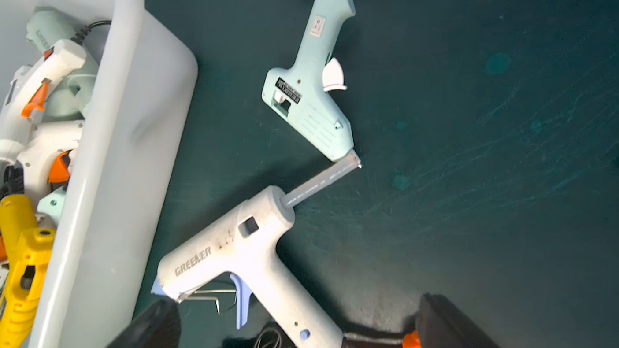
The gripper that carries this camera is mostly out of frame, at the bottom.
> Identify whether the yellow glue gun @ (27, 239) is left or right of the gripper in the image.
Pretty sure it's left.
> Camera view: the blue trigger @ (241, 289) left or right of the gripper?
Going by the photo, left.
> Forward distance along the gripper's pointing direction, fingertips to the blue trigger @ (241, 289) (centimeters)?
About 12.9 centimeters along the axis.
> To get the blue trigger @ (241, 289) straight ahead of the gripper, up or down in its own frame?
Move down.
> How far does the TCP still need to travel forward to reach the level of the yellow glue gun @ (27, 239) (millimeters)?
140 millimeters along the approach axis.
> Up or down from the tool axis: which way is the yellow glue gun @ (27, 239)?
It's down in the gripper's frame.
